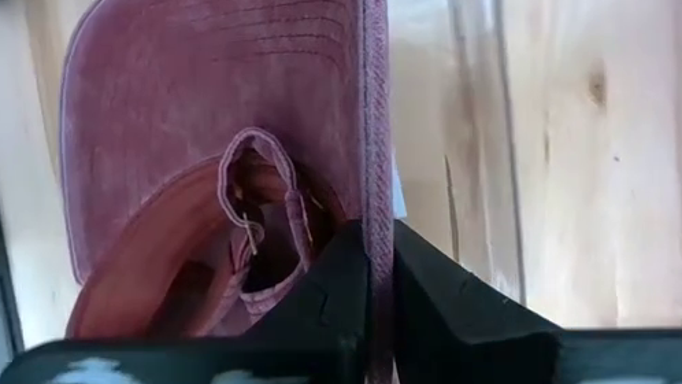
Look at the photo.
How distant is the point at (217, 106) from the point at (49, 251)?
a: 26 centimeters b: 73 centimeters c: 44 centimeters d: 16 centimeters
a
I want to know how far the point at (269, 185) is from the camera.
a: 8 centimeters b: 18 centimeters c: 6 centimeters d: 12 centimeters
b
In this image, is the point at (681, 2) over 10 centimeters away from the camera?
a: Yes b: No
a
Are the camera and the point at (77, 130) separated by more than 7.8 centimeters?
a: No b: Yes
b
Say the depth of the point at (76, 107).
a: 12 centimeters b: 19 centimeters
b
